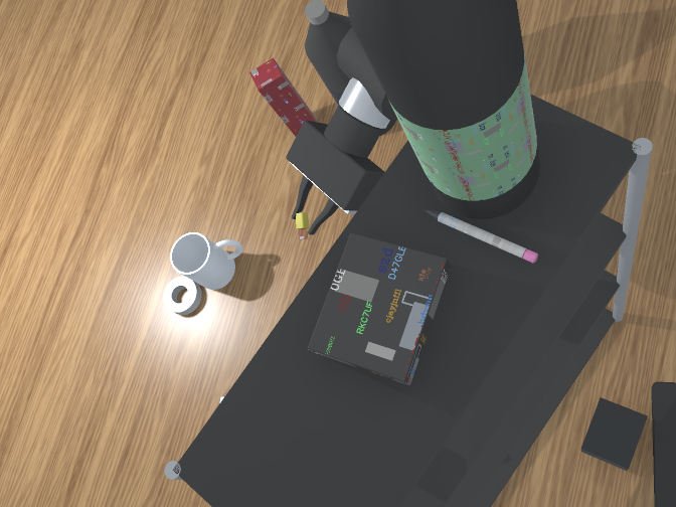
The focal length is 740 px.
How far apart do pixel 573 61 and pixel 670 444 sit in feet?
2.038

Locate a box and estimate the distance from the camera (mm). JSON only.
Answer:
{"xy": [282, 96], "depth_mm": 1215}

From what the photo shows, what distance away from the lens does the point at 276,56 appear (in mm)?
1417

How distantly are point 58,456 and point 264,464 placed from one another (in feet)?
2.802

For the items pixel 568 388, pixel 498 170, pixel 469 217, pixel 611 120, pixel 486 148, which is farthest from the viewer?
pixel 611 120

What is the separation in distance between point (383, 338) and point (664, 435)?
2.060 feet

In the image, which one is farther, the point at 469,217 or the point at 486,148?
the point at 469,217

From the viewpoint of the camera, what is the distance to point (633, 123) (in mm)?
1159

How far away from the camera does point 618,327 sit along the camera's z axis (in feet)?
3.519

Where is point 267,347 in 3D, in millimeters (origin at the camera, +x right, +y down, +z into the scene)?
(-58, 77, 609)

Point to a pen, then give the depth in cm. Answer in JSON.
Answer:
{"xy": [484, 235], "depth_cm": 57.3}

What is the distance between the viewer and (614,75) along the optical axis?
1.193m

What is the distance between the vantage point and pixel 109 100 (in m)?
1.514

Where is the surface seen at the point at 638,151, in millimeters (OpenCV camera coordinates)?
(230, -78, 564)

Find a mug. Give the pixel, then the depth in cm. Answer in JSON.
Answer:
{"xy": [195, 255], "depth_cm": 129.9}

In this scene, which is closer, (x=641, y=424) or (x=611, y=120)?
(x=641, y=424)

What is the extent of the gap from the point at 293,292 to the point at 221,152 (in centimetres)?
32.0

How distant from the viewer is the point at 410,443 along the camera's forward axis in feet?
1.802

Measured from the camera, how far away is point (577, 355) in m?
1.068

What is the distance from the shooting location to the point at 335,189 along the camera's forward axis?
0.979 metres
